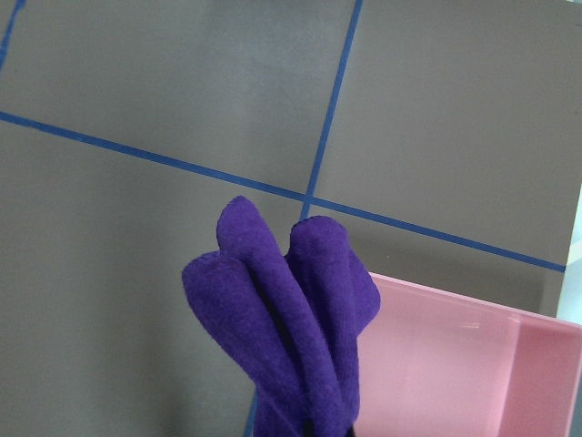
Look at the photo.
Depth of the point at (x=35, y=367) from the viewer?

48.6 cm

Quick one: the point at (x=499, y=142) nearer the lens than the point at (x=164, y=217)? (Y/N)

N

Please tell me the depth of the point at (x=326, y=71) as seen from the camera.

56.9 cm

